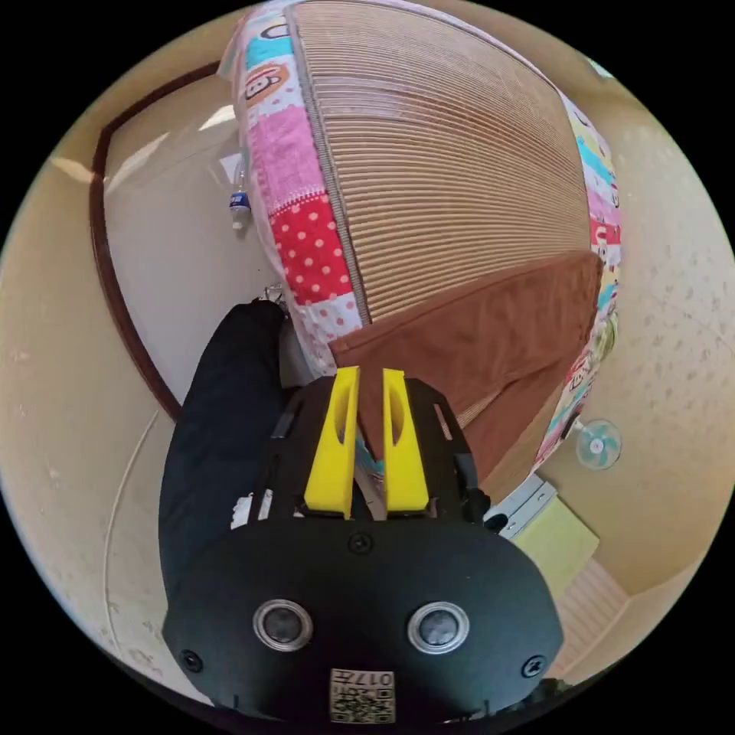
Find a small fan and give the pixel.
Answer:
(597, 444)

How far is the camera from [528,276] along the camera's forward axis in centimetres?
36.0

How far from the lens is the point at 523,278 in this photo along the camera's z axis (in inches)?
14.07

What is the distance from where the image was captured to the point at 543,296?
0.389m
